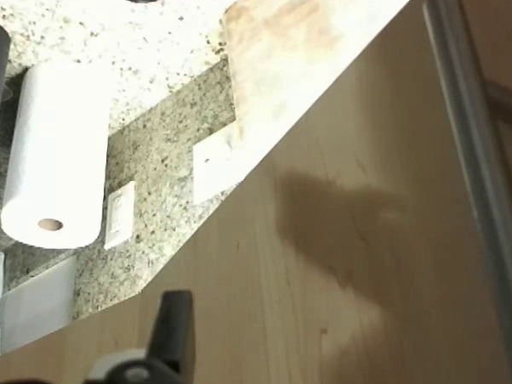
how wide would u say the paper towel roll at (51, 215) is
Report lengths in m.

Maybe 0.149 m.

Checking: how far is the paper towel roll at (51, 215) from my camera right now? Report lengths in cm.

Approximately 98.1 cm.

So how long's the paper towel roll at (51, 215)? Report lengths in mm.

324 mm.

